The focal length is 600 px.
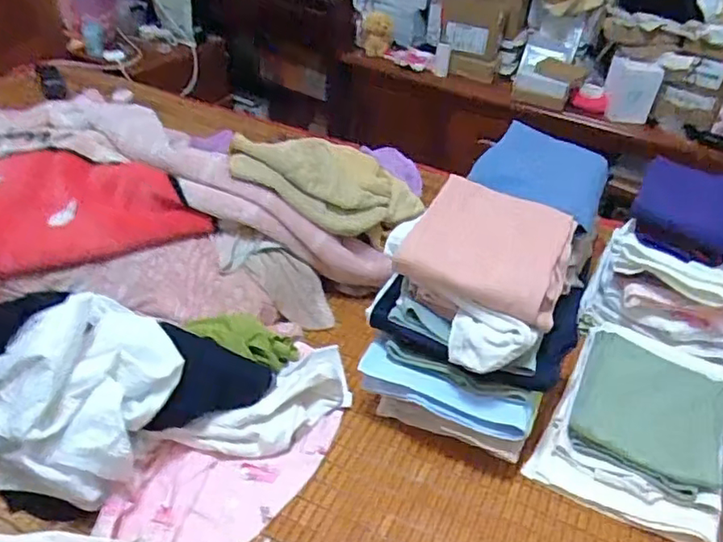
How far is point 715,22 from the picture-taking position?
167.1 centimetres

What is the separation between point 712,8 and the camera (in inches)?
65.72

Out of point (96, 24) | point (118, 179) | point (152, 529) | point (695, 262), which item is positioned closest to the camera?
point (152, 529)

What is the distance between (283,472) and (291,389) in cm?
11.6

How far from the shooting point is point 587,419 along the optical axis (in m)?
0.843

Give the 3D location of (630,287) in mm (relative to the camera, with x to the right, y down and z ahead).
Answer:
(468, 29, 1012)

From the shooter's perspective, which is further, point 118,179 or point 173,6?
point 173,6

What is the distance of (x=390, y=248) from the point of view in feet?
2.912

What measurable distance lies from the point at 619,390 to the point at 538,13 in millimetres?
1390

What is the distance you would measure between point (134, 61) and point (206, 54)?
1.073 feet

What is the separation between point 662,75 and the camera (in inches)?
64.62

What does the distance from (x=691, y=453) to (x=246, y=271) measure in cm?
74.3

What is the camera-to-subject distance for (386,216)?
3.774 feet

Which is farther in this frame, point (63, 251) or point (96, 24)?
point (96, 24)

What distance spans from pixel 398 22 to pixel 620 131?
835mm

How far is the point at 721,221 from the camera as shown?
39.40 inches

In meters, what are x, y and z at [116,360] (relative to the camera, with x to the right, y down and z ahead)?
(-0.299, 0.110, 0.758)

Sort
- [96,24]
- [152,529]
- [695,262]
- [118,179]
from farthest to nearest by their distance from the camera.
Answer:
[96,24]
[118,179]
[695,262]
[152,529]

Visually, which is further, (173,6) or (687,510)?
(173,6)

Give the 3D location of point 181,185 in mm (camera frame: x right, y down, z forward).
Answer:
(-308, -146, 1056)

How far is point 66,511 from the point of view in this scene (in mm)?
810

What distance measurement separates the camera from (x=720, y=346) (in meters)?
1.000

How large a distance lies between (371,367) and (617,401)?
1.193 feet
